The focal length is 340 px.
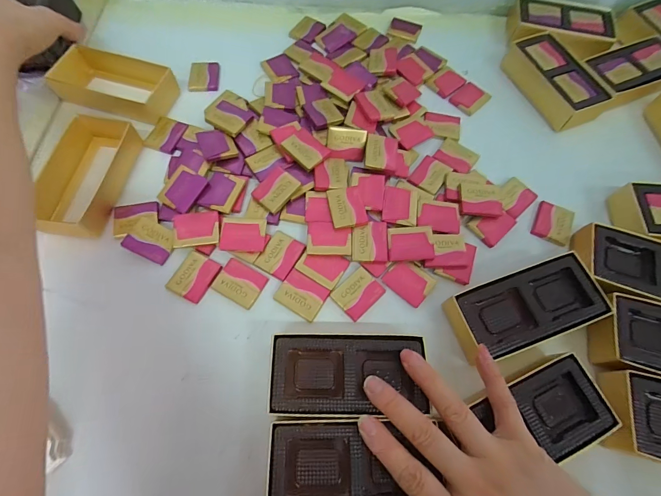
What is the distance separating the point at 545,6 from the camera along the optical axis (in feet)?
1.36

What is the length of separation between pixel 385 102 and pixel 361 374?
278 millimetres

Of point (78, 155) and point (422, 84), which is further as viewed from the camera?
point (422, 84)

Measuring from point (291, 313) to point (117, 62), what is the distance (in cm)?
36.7

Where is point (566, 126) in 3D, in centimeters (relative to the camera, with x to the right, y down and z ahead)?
(25.4, -13.1, 36.9)

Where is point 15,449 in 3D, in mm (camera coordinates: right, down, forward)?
(-130, 83, 142)

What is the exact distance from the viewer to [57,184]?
1.050 ft

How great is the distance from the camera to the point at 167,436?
0.824 feet

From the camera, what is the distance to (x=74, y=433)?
0.817 feet

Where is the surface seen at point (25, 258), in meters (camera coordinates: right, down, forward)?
(-0.185, 0.006, 0.208)

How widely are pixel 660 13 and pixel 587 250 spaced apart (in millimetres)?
345

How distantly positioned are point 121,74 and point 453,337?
18.39 inches

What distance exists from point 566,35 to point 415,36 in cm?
17.1

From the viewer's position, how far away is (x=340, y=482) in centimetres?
22.4

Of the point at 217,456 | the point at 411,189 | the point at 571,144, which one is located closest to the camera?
the point at 217,456

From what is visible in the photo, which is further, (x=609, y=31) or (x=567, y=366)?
(x=609, y=31)

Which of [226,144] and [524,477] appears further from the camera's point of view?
[226,144]

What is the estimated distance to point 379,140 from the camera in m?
0.34

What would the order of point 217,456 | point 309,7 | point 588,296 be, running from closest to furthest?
1. point 217,456
2. point 588,296
3. point 309,7

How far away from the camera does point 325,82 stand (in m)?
0.38

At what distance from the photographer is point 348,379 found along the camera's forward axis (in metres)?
0.25

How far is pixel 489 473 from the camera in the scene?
208mm

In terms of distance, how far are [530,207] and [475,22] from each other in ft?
0.89
